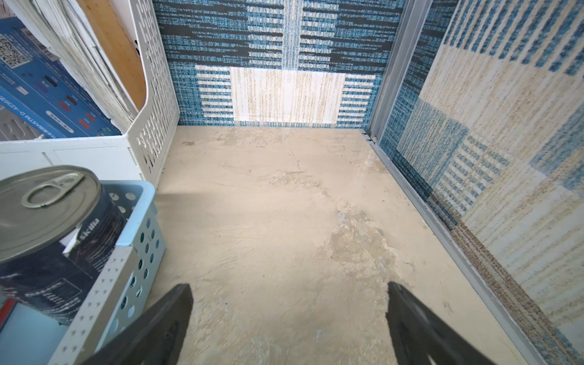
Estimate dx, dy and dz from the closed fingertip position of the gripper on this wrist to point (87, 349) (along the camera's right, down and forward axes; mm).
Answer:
(-104, 31, 10)

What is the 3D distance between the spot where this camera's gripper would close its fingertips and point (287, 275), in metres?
0.14

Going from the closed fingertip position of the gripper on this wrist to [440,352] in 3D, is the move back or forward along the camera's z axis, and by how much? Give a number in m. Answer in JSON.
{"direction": "back", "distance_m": 0.031}

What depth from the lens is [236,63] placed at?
430 millimetres

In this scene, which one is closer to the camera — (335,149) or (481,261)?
(481,261)

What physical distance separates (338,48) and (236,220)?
388 mm

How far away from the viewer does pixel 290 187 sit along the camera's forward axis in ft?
1.07

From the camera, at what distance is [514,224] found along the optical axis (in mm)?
251

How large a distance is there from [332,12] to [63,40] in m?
0.41

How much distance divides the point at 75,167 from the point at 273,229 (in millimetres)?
192

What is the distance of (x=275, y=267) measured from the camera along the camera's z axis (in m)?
0.23

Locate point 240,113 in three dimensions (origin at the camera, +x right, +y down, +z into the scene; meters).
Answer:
(-0.116, -0.149, 0.491)

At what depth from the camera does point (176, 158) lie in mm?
359

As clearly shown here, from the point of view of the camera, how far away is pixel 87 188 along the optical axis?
0.477 ft

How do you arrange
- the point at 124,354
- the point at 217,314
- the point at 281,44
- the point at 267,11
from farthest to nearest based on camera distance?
1. the point at 281,44
2. the point at 267,11
3. the point at 217,314
4. the point at 124,354

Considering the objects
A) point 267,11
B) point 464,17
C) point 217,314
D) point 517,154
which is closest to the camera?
point 217,314

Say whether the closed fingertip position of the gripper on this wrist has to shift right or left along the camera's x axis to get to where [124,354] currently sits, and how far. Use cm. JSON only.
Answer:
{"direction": "left", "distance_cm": 4.8}

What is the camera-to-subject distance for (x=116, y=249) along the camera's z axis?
13.9cm

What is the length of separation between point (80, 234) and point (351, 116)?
20.44 inches

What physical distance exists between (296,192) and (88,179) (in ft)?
0.77

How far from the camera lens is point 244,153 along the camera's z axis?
0.39 meters

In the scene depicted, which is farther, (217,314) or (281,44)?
(281,44)

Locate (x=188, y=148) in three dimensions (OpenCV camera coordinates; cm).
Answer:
(-18.8, -5.6, 38.5)

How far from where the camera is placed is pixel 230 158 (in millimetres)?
372

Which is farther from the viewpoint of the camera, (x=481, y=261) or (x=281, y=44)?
(x=281, y=44)

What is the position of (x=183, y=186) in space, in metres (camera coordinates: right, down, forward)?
(-0.159, 0.009, 0.310)

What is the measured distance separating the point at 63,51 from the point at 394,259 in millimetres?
439
